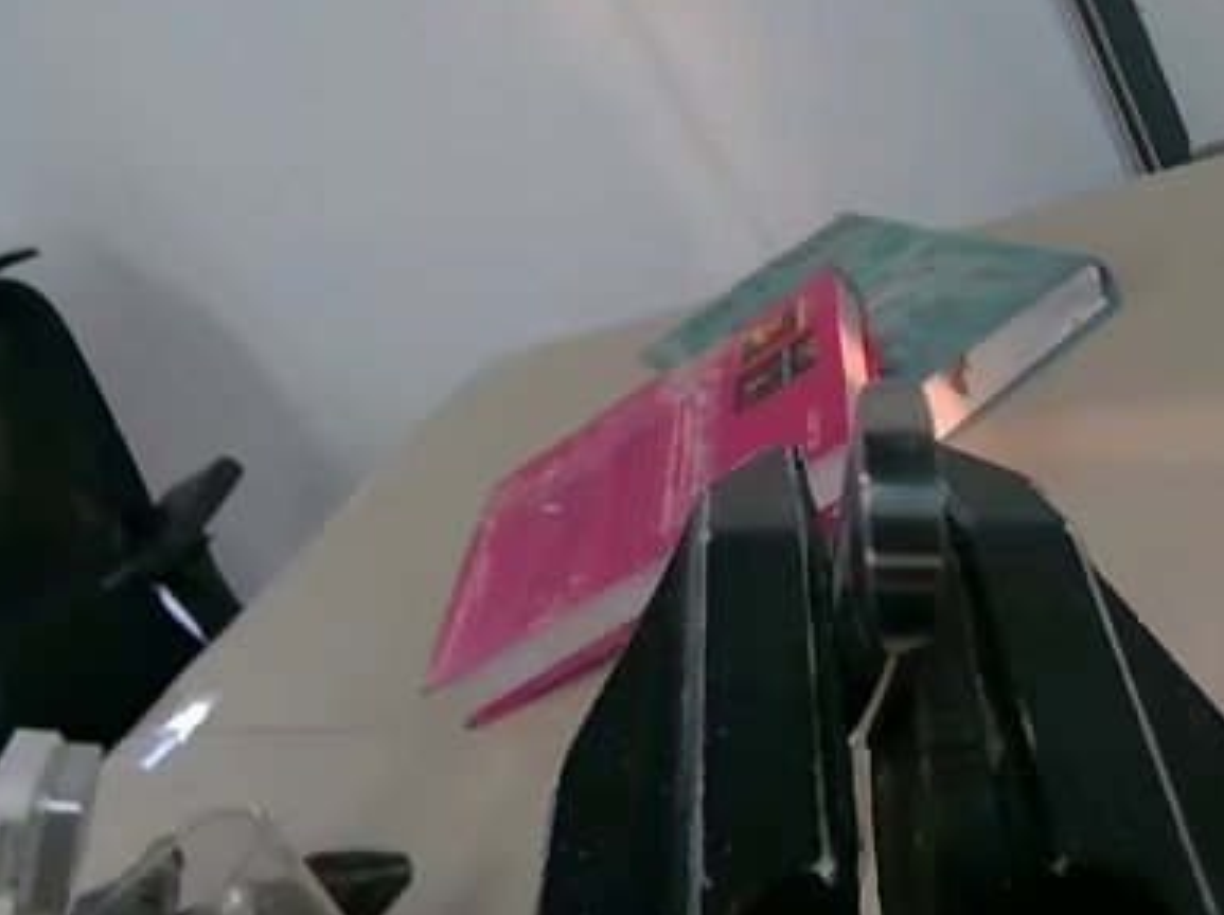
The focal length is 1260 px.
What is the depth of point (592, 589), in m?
0.531
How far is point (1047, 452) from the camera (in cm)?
50.9
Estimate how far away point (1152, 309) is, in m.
0.557
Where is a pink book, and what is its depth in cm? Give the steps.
Pixel: (580, 528)
Opposite edges: (433, 648), (870, 358)
Size in pixels = √((870 − 433)² + (648 − 358)²) = 524 px
Physical size ≈ 24.7 cm
Depth = focal length × physical size / size in pixels = 1260 × 24.7 / 524 = 59.4 cm
